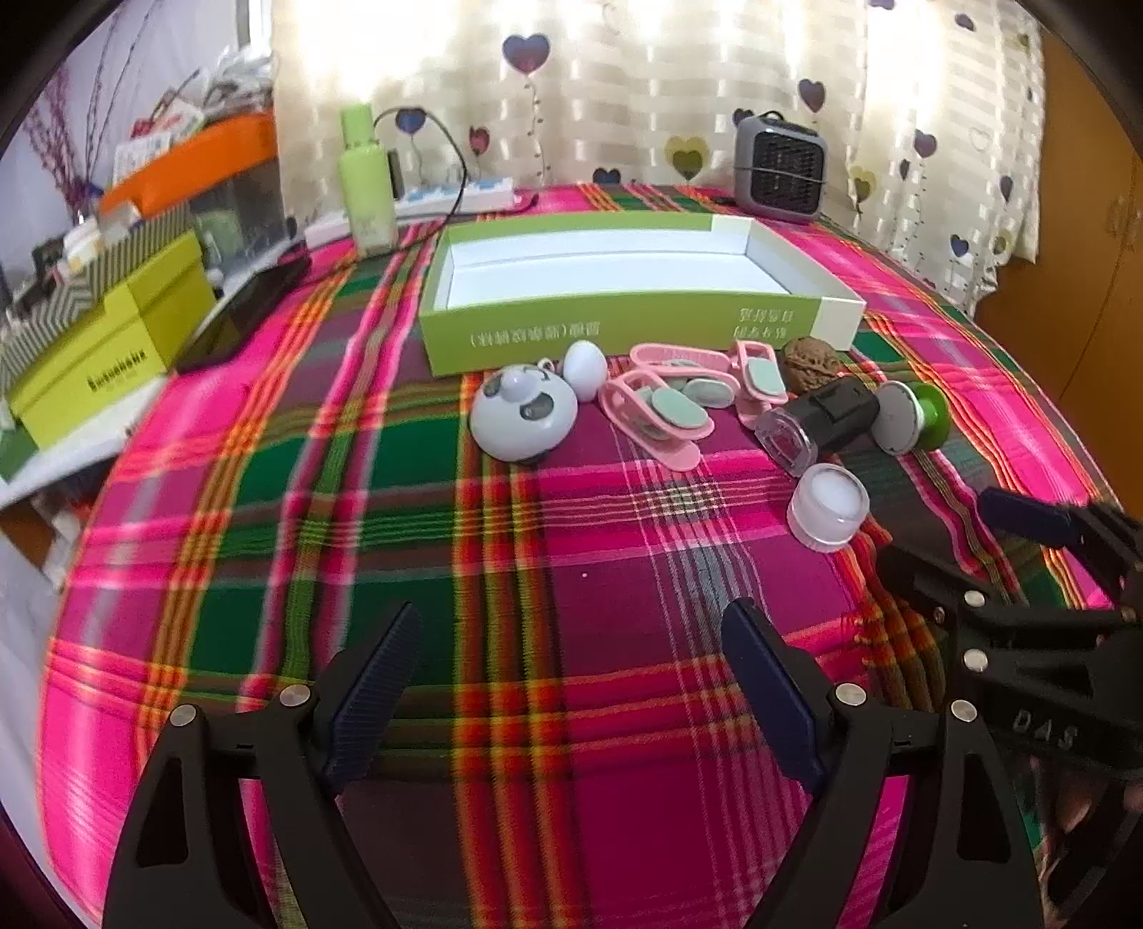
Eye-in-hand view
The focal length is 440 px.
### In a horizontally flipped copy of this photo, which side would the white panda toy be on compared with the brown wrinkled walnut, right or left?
right

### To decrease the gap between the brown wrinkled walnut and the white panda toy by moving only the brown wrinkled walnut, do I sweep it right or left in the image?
left

